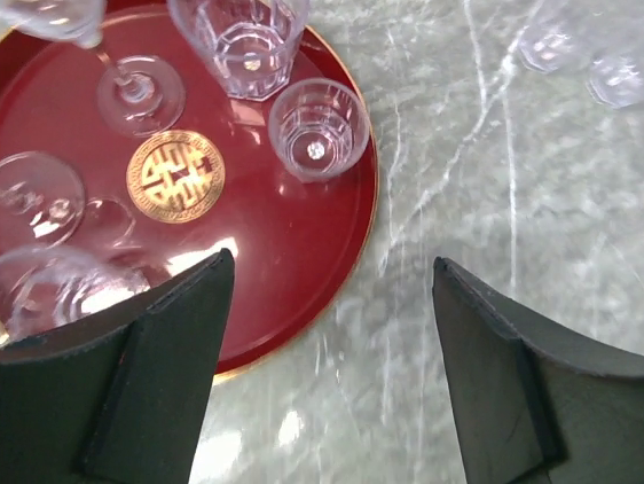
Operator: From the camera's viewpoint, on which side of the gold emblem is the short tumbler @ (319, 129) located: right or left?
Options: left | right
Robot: right
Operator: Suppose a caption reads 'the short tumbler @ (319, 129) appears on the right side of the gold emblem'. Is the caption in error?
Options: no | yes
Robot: no
